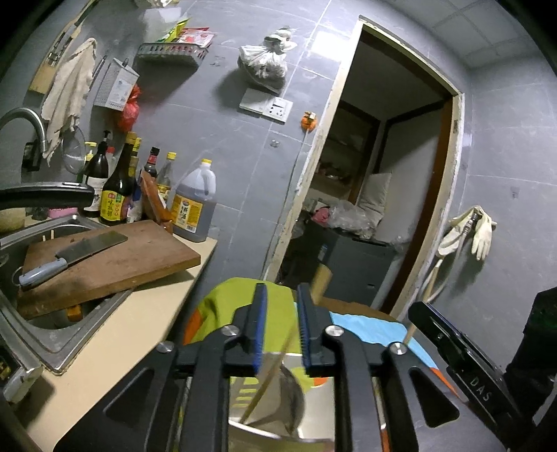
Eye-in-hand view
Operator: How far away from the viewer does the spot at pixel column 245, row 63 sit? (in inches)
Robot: The spot at pixel column 245, row 63 sits 20 inches from the camera.
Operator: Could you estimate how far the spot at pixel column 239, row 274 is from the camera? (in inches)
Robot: Measured from the camera, the spot at pixel column 239, row 274 is 30 inches away.
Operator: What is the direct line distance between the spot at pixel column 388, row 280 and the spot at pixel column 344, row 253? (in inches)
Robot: The segment joining the spot at pixel column 388, row 280 and the spot at pixel column 344, row 253 has a length of 16 inches.
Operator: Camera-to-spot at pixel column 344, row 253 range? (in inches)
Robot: The spot at pixel column 344, row 253 is at a depth of 47 inches.
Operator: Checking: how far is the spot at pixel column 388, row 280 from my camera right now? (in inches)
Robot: From where the picture was taken, the spot at pixel column 388, row 280 is about 51 inches away.
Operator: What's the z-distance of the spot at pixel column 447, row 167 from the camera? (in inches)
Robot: In camera coordinates, the spot at pixel column 447, row 167 has a depth of 32 inches.
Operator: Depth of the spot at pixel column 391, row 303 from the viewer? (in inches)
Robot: The range from the camera to the spot at pixel column 391, row 303 is 40 inches.
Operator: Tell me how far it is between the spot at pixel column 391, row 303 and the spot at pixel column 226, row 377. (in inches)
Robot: The Euclidean distance from the spot at pixel column 391, row 303 to the spot at pixel column 226, row 377 measures 46 inches.
